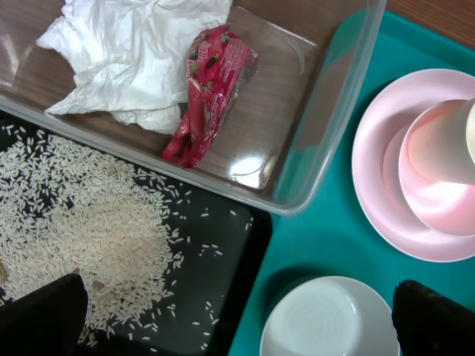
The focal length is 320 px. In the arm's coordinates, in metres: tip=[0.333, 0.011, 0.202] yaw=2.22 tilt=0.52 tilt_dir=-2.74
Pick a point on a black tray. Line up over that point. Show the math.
Black tray: at (215, 280)
Spot straight below the gripper: (209, 224)
Offset right in the image ≈ 0.006 m
Offset up in the image ≈ -0.052 m
Image right, in the arm's axes = (cos(yaw), sin(yaw)) = (cos(2.22), sin(2.22)) = (-0.605, 0.797)
Image up, in the arm's axes = (-sin(yaw), cos(yaw)) = (-0.797, -0.605)
Move = offset right × image right + offset up × image up = 0.006 × (-0.605, 0.797) + (-0.052) × (-0.797, -0.605) = (0.038, 0.036) m
Goal = tip + move = (0.333, 0.011) + (0.038, 0.036) = (0.371, 0.047) m
Distance to move = √(0.038² + 0.036²) = 0.052 m
Lined up before the move (within 0.02 m)? 0.052 ≥ 0.02, so no
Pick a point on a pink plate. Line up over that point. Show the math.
Pink plate: at (430, 87)
Spot straight below the gripper: (209, 224)
Offset right in the image ≈ 0.220 m
Offset up in the image ≈ 0.138 m
Image right, in the arm's axes = (cos(yaw), sin(yaw)) = (cos(2.22), sin(2.22)) = (-0.605, 0.797)
Image up, in the arm's axes = (-sin(yaw), cos(yaw)) = (-0.797, -0.605)
Move = offset right × image right + offset up × image up = 0.220 × (-0.605, 0.797) + 0.138 × (-0.797, -0.605) = (-0.243, 0.092) m
Goal = tip + move = (0.333, 0.011) + (-0.243, 0.092) = (0.090, 0.103) m
Distance to move = √((-0.243)² + 0.092²) = 0.260 m
Lined up before the move (within 0.02 m)? 0.260 ≥ 0.02, so no
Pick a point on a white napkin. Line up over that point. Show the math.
White napkin: at (123, 39)
Spot straight below the gripper: (209, 224)
Offset right in the image ≈ -0.074 m
Offset up in the image ≈ 0.154 m
Image right, in the arm's axes = (cos(yaw), sin(yaw)) = (cos(2.22), sin(2.22)) = (-0.605, 0.797)
Image up, in the arm's axes = (-sin(yaw), cos(yaw)) = (-0.797, -0.605)
Move = offset right × image right + offset up × image up = -0.074 × (-0.605, 0.797) + 0.154 × (-0.797, -0.605) = (-0.078, -0.152) m
Goal = tip + move = (0.333, 0.011) + (-0.078, -0.152) = (0.255, -0.141) m
Distance to move = √((-0.078)² + (-0.152)²) = 0.171 m
Lined up before the move (within 0.02 m)? 0.171 ≥ 0.02, so no
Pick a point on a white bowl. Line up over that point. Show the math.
White bowl: at (330, 320)
Spot straight below the gripper: (209, 224)
Offset right in the image ≈ 0.116 m
Offset up in the image ≈ -0.093 m
Image right, in the arm's axes = (cos(yaw), sin(yaw)) = (cos(2.22), sin(2.22)) = (-0.605, 0.797)
Image up, in the arm's axes = (-sin(yaw), cos(yaw)) = (-0.797, -0.605)
Move = offset right × image right + offset up × image up = 0.116 × (-0.605, 0.797) + (-0.093) × (-0.797, -0.605) = (0.004, 0.149) m
Goal = tip + move = (0.333, 0.011) + (0.004, 0.149) = (0.337, 0.160) m
Distance to move = √(0.004² + 0.149²) = 0.149 m
Lined up before the move (within 0.02 m)? 0.149 ≥ 0.02, so no
